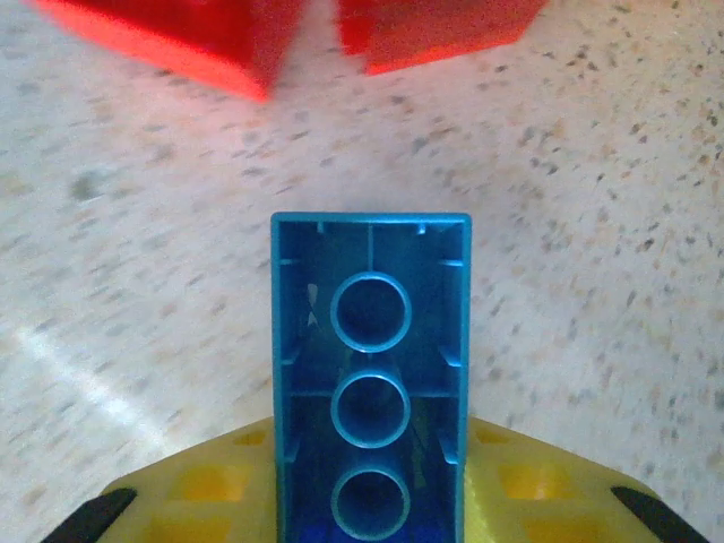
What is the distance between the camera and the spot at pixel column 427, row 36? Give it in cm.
9.6cm
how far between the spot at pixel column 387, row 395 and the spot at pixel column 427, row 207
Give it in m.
0.048m
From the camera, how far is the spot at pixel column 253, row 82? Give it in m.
0.090m
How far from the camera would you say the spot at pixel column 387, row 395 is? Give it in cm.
8.3cm
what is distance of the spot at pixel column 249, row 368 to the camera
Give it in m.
0.109m
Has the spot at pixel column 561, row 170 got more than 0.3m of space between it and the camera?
no
